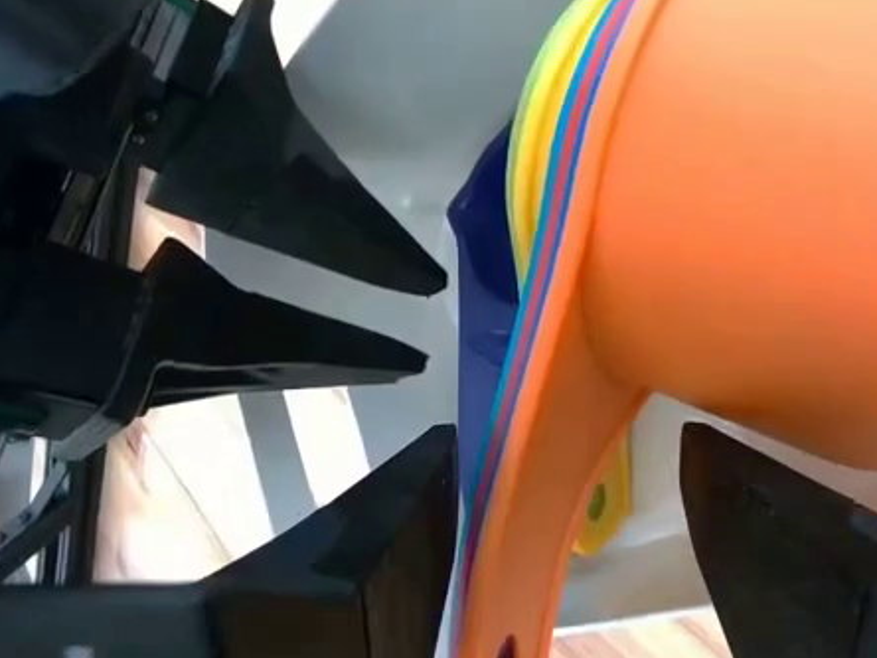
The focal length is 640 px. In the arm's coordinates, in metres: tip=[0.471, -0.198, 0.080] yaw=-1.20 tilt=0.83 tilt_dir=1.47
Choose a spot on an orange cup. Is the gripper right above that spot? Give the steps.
Orange cup: at (838, 196)
Going straight down, the gripper lands at: (573, 446)
Error right in the picture ≈ 0.045 m
Error up in the picture ≈ 0.035 m
Picture right, in the arm's axes = (cos(yaw), sin(yaw)) = (cos(-1.20), sin(-1.20)) = (0.362, -0.932)
Picture up, in the arm's axes = (-sin(yaw), cos(yaw)) = (0.932, 0.362)
Move = error right * picture right + error up * picture up = 0.045 * (0.362, -0.932) + 0.035 * (0.932, 0.362) = (0.049, -0.029) m
Goal = tip + move = (0.471, -0.198) + (0.049, -0.029) = (0.520, -0.227) m
Distance to move = sqrt(0.049^2 + (-0.029)^2) = 0.057 m
Lined up (within 0.02 m)? 0.057 >= 0.02, so no
